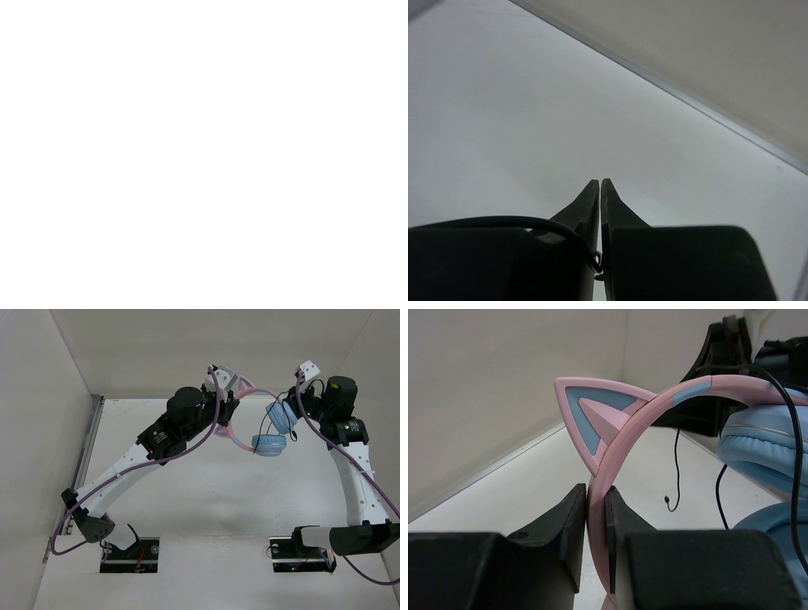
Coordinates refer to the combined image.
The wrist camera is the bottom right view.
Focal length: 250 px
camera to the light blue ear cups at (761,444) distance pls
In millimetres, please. 141 mm.
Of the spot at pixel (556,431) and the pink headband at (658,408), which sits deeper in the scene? The spot at pixel (556,431).
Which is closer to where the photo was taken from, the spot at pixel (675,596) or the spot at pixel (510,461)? The spot at pixel (675,596).
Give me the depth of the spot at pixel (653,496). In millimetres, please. 650 mm.
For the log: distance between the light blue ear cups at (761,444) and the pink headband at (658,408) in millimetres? 67 mm.
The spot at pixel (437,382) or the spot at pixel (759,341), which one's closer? The spot at pixel (759,341).
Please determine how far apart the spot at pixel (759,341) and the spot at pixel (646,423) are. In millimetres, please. 149 mm.
